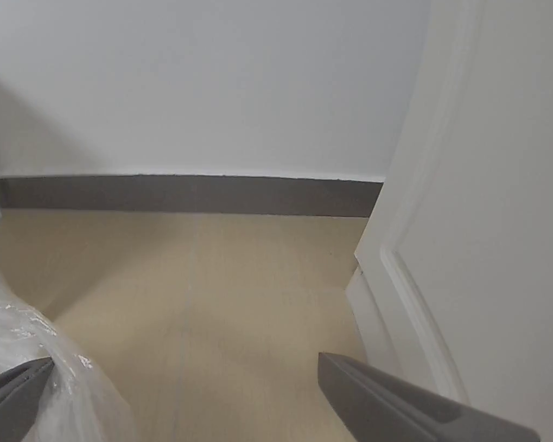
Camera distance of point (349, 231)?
62.5 cm.
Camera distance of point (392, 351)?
33.1 cm.
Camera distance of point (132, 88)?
41.0 cm.
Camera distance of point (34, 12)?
27.9 cm.
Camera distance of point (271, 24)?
40.2 cm.
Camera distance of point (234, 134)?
50.3 cm.
